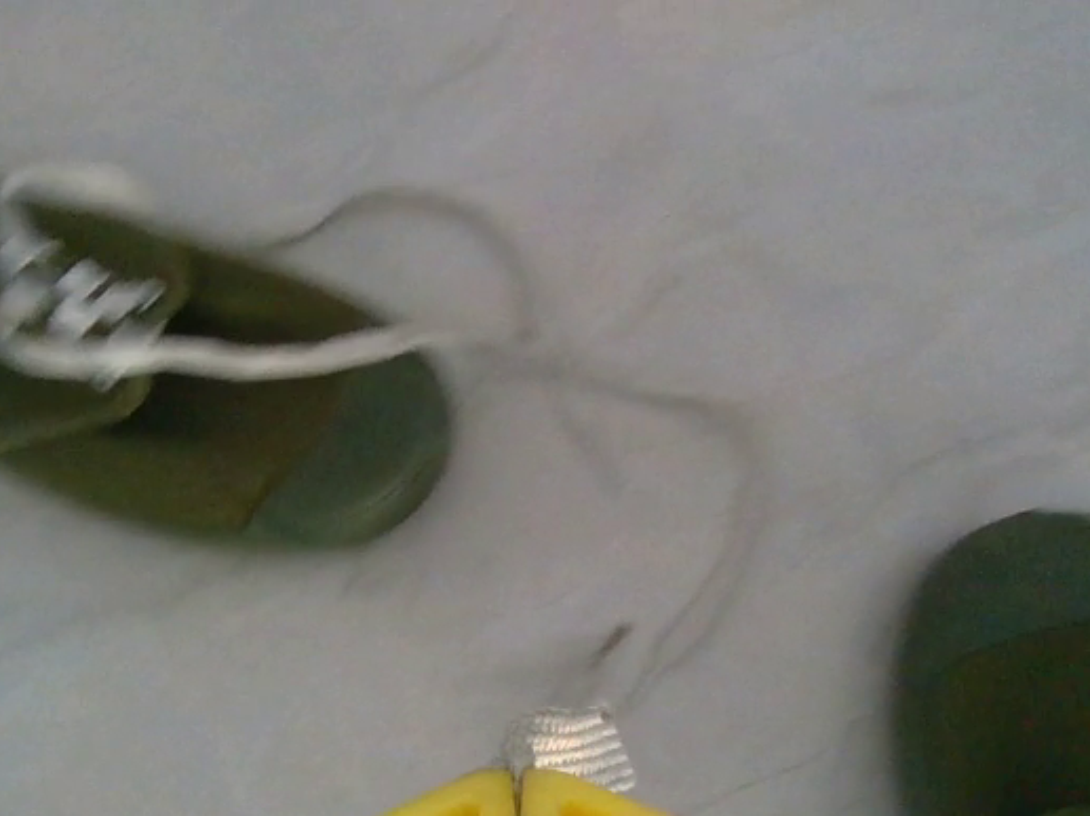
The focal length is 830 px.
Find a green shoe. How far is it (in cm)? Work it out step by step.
Location: (300, 460)
Endpoints: (82, 503), (174, 236)
Apparent size = sqrt((174 - 82)^2 + (503 - 236)^2) = 282 px
Physical size ≈ 9.1 cm
Distance from the camera = focal length * physical size / apparent size = 830 * 9.1 / 282 = 26.8 cm
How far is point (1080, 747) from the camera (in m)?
0.234
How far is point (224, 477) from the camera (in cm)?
25.7
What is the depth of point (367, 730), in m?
0.276
